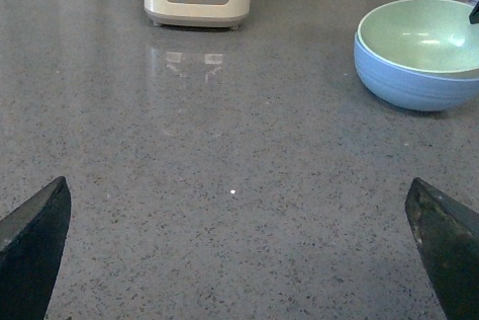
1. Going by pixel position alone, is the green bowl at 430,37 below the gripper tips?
no
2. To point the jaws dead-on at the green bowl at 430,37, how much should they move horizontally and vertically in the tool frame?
0.258 m right, 0.090 m down
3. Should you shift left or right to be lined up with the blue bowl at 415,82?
right
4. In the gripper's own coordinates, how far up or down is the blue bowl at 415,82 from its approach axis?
0.096 m down
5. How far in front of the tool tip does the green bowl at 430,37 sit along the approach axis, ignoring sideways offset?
0.355 m
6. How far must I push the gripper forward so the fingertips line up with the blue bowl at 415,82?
0.255 m
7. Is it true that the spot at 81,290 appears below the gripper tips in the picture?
yes
